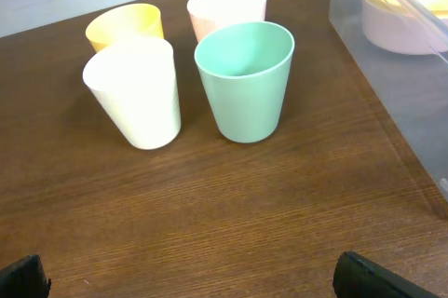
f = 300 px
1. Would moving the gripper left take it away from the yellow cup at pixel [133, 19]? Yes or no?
no
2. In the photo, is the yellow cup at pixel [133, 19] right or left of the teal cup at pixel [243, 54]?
left
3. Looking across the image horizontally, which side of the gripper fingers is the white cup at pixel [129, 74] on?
left
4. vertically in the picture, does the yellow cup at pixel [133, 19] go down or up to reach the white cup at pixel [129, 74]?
down
